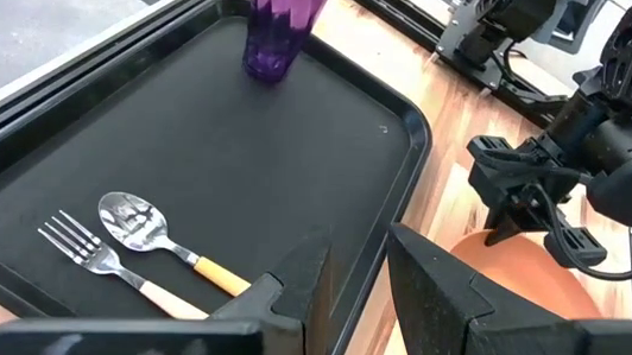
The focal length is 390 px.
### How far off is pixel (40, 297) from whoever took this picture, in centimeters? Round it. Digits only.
30

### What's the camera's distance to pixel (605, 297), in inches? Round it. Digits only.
20

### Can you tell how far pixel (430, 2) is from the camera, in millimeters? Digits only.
736

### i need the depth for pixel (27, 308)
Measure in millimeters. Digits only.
285

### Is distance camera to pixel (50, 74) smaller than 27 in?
Yes

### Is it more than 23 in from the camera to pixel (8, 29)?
Yes

